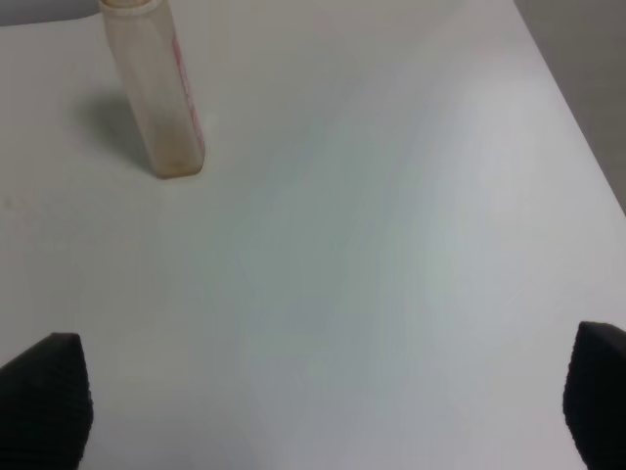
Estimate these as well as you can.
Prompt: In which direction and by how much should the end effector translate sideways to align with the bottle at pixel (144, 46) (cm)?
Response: Left 10.7 centimetres

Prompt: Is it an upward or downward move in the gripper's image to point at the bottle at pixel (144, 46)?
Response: Up

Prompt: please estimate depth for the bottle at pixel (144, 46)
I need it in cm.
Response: Approx. 36.8 centimetres

